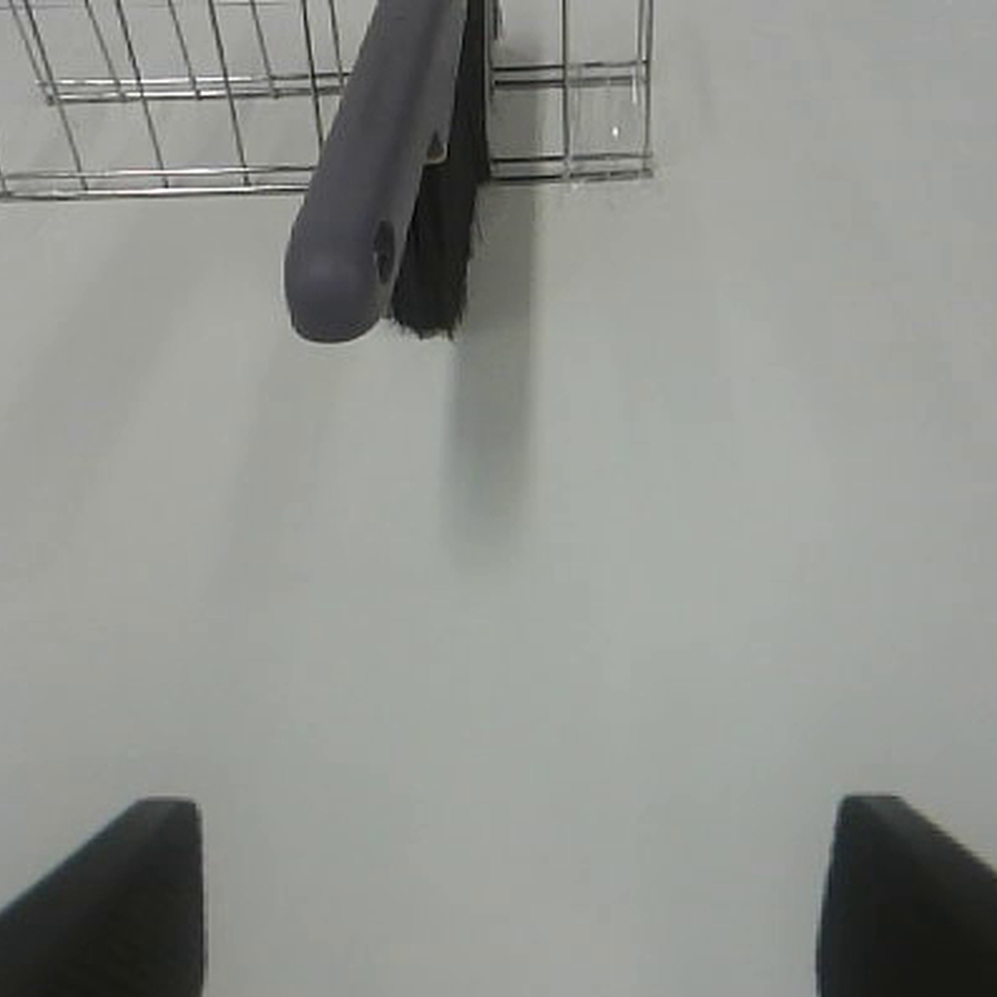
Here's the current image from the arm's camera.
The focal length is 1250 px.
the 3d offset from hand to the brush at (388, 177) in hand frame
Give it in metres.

left 0.029, up 0.046 and forward 0.275

